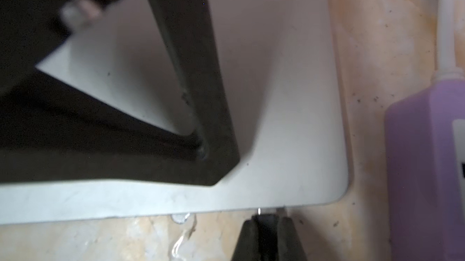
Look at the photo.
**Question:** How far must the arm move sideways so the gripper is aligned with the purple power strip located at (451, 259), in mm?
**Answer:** That's 56 millimetres right.

